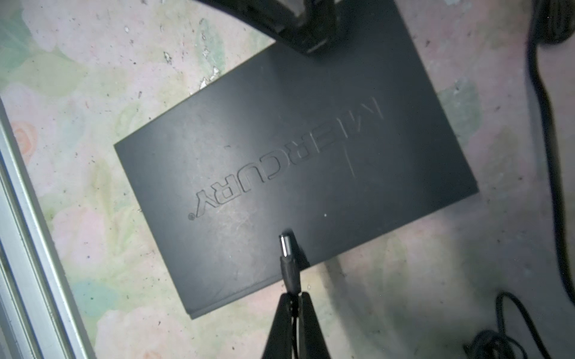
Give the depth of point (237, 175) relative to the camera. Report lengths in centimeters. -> Around 10.8 cm.
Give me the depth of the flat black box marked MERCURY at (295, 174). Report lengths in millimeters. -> Around 104 mm.
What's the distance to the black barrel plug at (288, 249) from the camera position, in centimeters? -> Around 10.1 cm.
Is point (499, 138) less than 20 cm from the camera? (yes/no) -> Yes.
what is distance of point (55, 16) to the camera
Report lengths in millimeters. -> Around 142 mm.
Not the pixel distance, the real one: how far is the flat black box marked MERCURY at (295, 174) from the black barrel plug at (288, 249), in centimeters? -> Around 3.5 cm.
